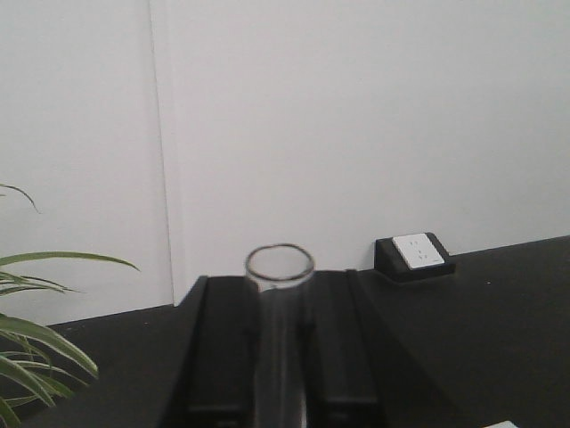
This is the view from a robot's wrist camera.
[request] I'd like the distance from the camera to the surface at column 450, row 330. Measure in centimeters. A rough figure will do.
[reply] 72 cm
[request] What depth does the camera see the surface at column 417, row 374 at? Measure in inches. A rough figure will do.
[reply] 3 in
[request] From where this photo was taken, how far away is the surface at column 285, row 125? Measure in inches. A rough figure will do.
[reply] 33 in
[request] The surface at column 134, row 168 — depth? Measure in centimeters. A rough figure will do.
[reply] 76 cm
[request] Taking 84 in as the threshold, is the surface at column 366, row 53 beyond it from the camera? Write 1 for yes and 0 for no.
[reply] 0
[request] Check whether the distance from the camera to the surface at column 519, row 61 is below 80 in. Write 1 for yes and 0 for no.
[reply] 1
